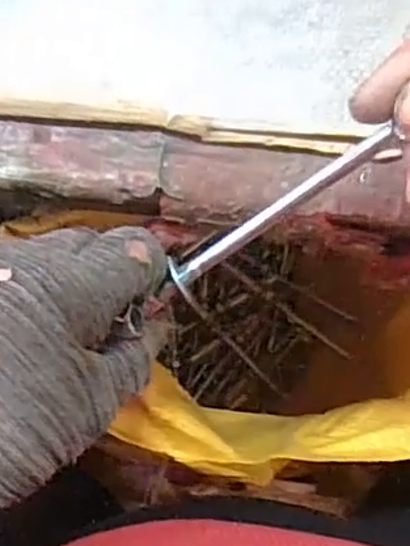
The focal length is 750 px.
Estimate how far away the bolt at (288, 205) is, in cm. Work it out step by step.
Edge pixels: (168, 283), (398, 133)
Physical size ≈ 9.5 cm
Size in the image = sqrt((398 - 168)^2 + (283 - 133)^2) = 275 px
Distance = focal length * physical size / size in the image = 750 * 9.5 / 275 = 25.9 cm
